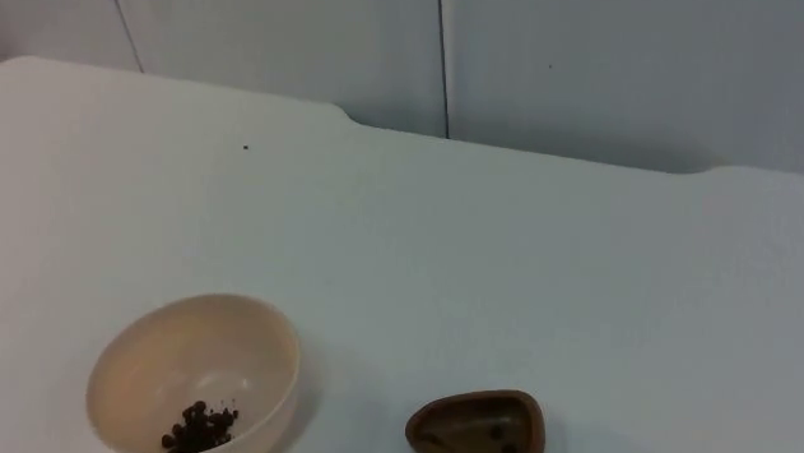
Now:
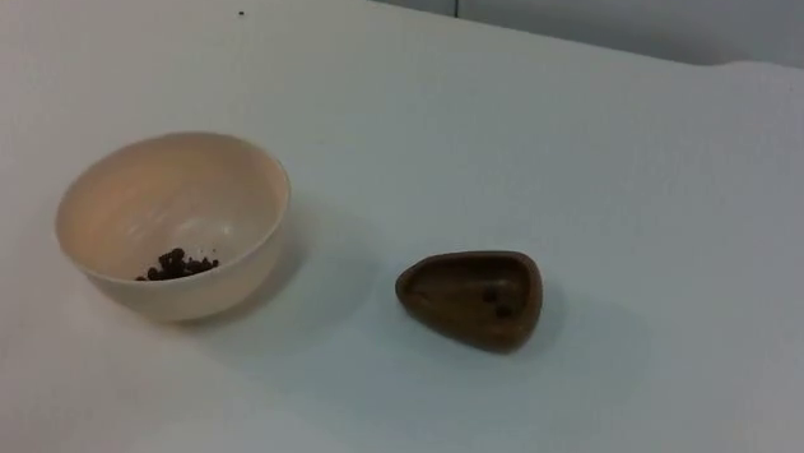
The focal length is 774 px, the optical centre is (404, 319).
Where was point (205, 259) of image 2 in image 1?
[226, 410]
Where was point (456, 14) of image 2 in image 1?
[448, 134]
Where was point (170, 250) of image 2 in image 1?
[192, 404]
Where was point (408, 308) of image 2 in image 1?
[419, 452]
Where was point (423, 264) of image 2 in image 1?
[430, 408]
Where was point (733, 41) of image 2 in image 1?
[710, 148]
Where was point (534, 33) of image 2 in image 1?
[521, 148]
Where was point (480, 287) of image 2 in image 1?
[486, 425]
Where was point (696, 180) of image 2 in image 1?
[683, 296]
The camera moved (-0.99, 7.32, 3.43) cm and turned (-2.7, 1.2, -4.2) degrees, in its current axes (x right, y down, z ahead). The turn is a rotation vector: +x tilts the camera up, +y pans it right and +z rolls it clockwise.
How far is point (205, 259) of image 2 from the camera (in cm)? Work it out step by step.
Match in image 1: (226, 410)
Lens distortion: small
Without the rotation = (226, 410) rotated by (2.7, -1.2, 4.2) degrees = (205, 360)
Parallax in y = 360 − 259 = 101 px
Pixels from centre = 360 − 319 = 41 px
Depth = (focal length × move down − pixels from centre × move ahead) ÷ parallax = (774 × 7.32 − 41 × 3.43) ÷ 101 = (5665.68 − 140.63) ÷ 101 = 5525.05 ÷ 101 = 54.7 cm
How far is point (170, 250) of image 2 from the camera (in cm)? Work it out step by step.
Match in image 1: (192, 404)
Lens distortion: small
Without the rotation = (192, 404) rotated by (2.7, -1.2, 4.2) degrees = (171, 351)
Parallax in y = 351 − 250 = 101 px
Pixels from centre = 351 − 319 = 32 px
Depth = (focal length × move down − pixels from centre × move ahead) ÷ parallax = (774 × 7.32 − 32 × 3.43) ÷ 101 = (5665.68 − 109.76) ÷ 101 = 5555.92 ÷ 101 = 55.0 cm
